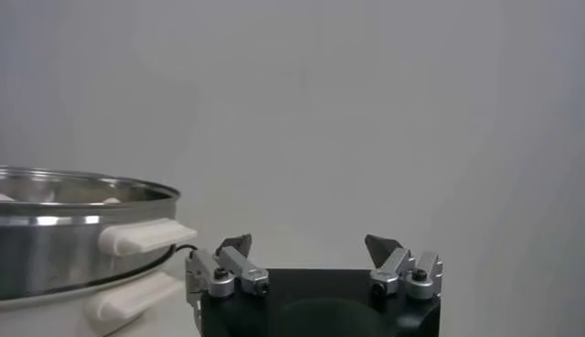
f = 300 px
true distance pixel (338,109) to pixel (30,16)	35 in
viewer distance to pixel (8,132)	33 in
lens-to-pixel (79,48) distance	30 in
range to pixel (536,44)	18 in
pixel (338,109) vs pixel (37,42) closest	pixel (338,109)
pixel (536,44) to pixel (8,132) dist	49 in
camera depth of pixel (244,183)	24 in
